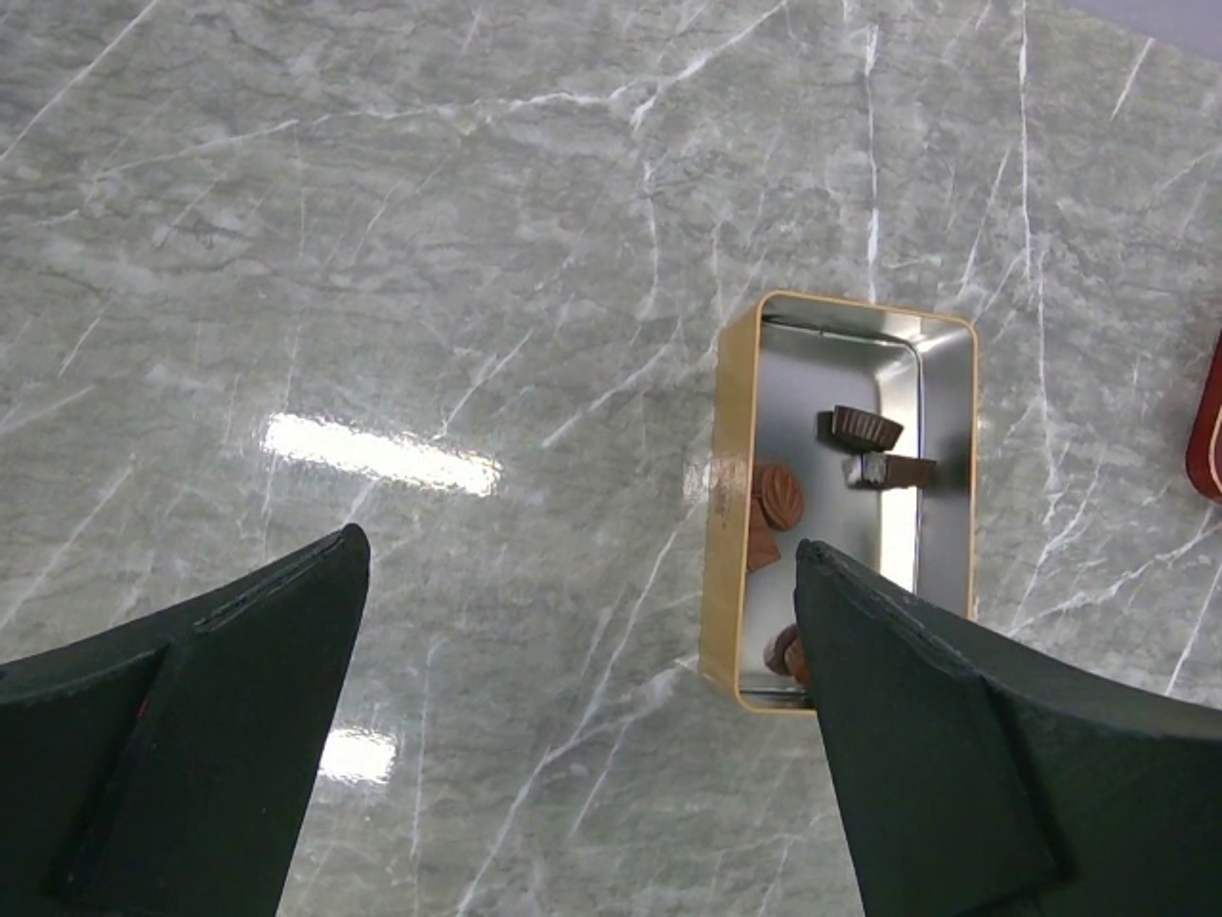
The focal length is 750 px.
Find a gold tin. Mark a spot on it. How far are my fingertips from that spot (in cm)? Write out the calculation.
Where the fingertips would meet: at (578, 552), depth ~ 14.9 cm
Gold tin: at (726, 574), depth ~ 34.6 cm
Forward = object depth - fingertip depth = 34.6 - 14.9 = 19.7 cm
Right of the fingertips ~ 6.1 cm
Down from the fingertips ~ 3.3 cm
Distance = sqrt(forward**2 + right**2 + down**2) = sqrt(19.7**2 + 6.1**2 + 3.3**2) = 20.9 cm
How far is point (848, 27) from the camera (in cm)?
42.2
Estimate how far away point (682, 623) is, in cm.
37.1
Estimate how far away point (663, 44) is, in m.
0.399
